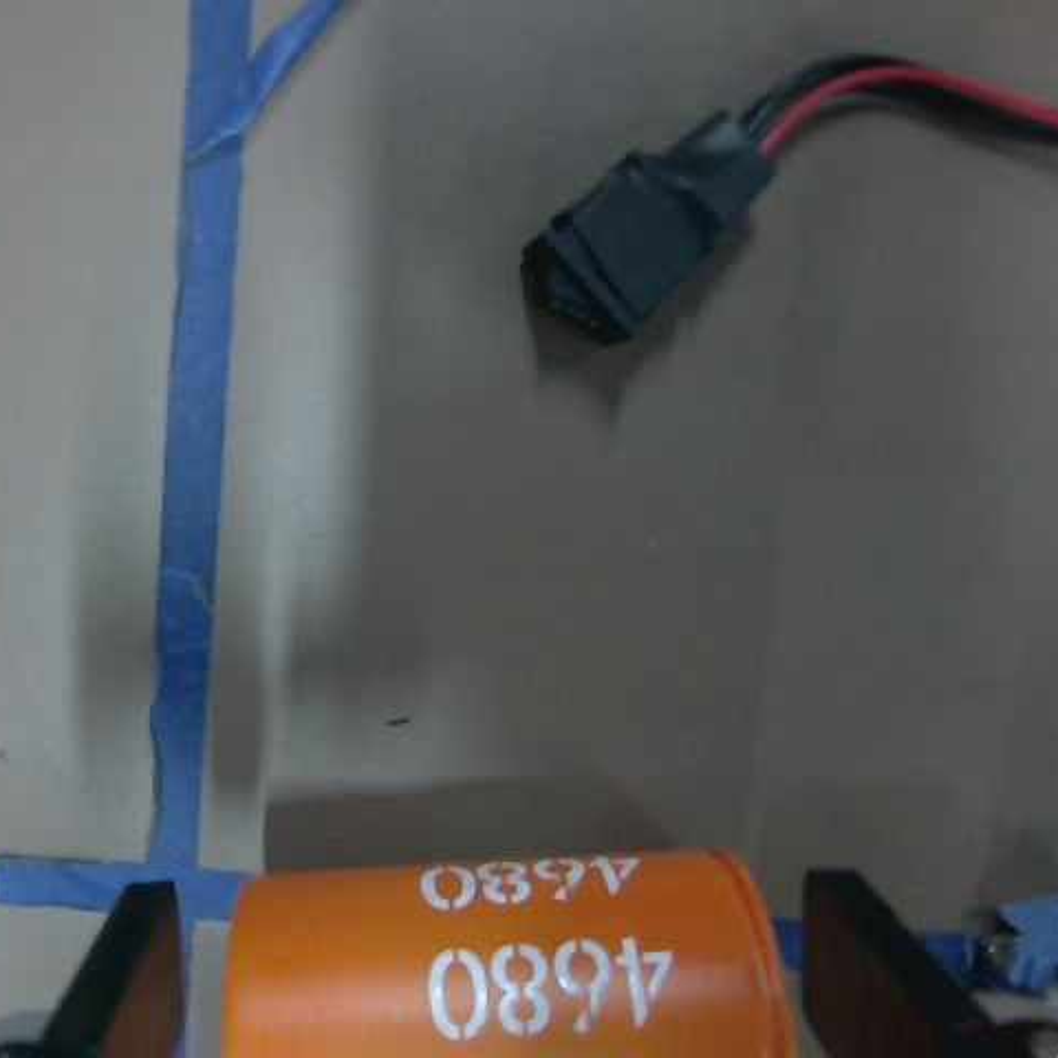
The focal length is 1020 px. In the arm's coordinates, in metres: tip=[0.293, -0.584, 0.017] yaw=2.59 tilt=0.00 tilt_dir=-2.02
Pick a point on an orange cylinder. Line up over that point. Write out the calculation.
Orange cylinder: pixel (497, 926)
Where the gripper would land: (482, 899)
Gap right in the image ≈ 0.002 m
Gap up in the image ≈ 0.001 m
Image right, in the arm's axes = (cos(yaw), sin(yaw)) = (cos(2.59), sin(2.59)) = (-0.852, 0.524)
Image up, in the arm's axes = (-sin(yaw), cos(yaw)) = (-0.524, -0.852)
Move = gap right × image right + gap up × image up = 0.002 × (-0.852, 0.524) + 0.001 × (-0.524, -0.852) = (-0.002, 0.000) m
Goal = tip + move = (0.293, -0.584) + (-0.002, 0.000) = (0.291, -0.584) m
Distance to move = √((-0.002)² + 0.000²) = 0.002 m
Lined up before moving (within 0.02 m)? 0.002 < 0.02, so yes
